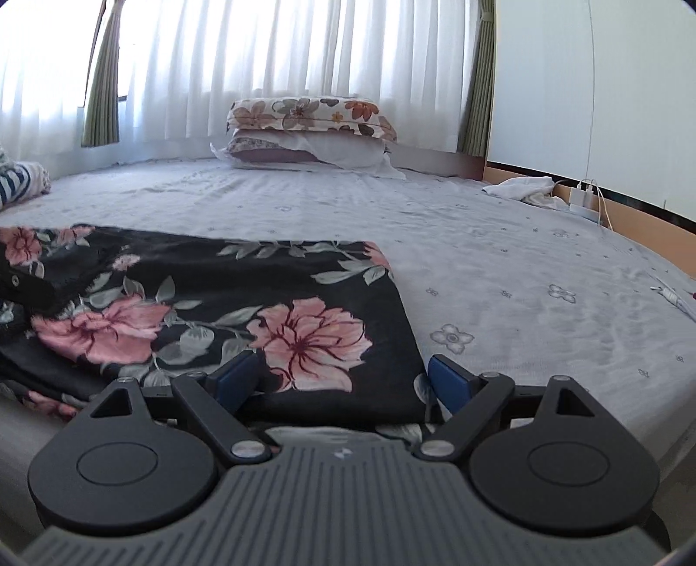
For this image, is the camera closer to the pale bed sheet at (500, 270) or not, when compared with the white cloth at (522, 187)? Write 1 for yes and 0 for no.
1

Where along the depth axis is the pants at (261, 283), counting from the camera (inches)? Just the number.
9.6

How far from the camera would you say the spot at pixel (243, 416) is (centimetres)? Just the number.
11.9

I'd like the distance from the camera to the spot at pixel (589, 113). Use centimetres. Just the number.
84.5

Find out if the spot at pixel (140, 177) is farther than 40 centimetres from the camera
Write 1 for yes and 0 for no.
1

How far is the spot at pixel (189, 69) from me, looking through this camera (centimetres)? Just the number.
141.4

